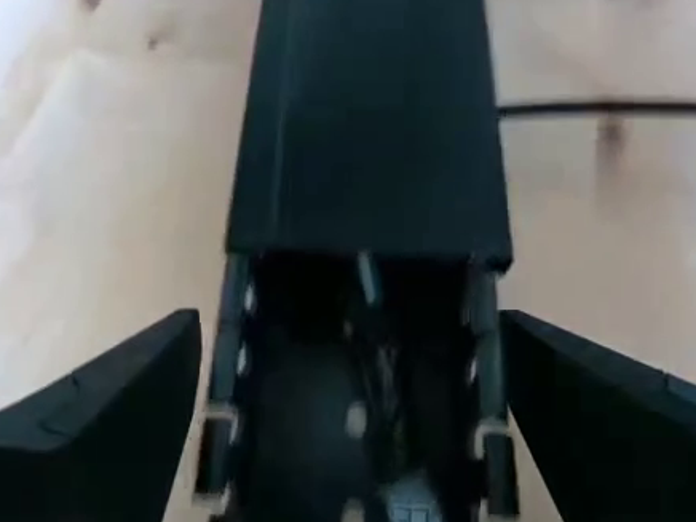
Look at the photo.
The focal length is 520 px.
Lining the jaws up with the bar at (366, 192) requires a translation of 0.001 m right and 0.032 m up.
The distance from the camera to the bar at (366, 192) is 0.095 m.
